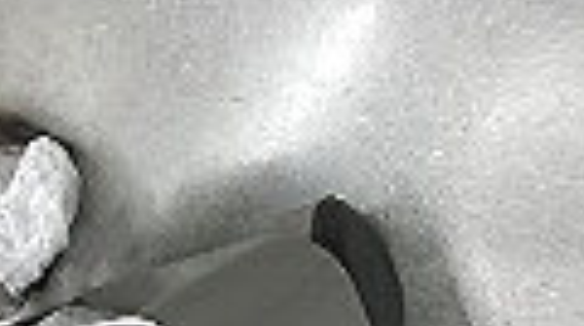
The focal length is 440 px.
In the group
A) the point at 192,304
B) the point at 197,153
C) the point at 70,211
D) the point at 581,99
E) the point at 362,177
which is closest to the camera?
the point at 192,304

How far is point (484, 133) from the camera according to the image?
36.9cm

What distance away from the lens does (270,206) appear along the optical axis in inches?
18.48

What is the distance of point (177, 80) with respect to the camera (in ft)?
1.735

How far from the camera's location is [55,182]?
560mm

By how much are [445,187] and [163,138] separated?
1.102ft

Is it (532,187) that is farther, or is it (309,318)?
(532,187)

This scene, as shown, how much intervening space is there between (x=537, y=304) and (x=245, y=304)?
0.870 feet

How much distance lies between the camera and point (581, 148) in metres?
0.338

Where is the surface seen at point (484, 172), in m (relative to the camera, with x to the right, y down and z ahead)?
(0.159, 0.008, 0.369)

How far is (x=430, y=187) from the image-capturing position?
15.31 inches

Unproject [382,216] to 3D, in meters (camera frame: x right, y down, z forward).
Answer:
(0.083, 0.050, 0.409)

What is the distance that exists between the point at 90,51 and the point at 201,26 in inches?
7.68

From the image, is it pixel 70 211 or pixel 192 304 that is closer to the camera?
pixel 192 304

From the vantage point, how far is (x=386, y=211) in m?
0.407

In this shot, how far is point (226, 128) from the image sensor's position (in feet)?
1.628

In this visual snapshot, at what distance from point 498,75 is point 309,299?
0.255 meters

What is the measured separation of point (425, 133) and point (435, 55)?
0.221 ft

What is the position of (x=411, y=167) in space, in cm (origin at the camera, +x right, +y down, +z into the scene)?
(10.7, 0.5, 39.7)

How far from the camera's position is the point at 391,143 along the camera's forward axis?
0.406 m

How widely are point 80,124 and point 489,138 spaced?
525 millimetres

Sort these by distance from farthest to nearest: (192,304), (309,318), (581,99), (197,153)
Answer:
(197,153) > (581,99) > (309,318) > (192,304)

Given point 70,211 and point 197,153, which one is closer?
point 197,153
